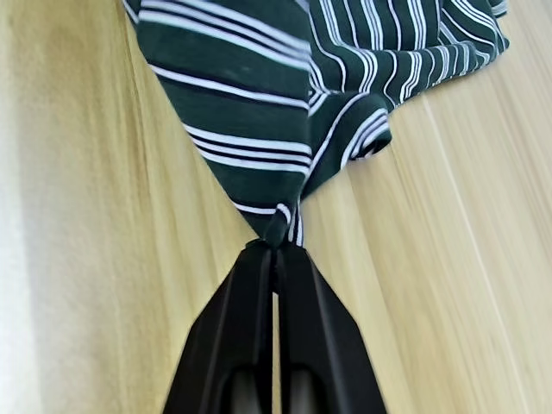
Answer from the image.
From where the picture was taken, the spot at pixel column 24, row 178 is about 0.106 meters away.
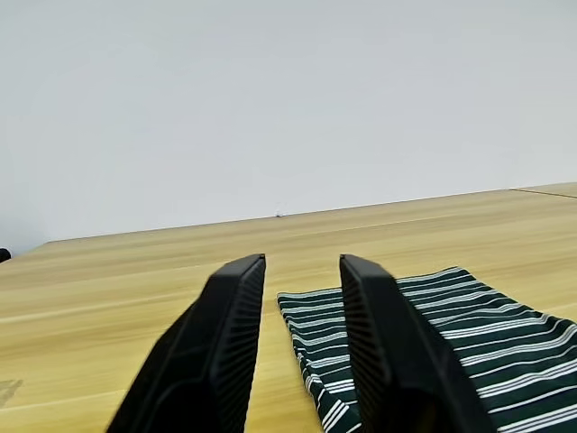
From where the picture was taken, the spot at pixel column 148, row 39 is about 0.636 meters away.
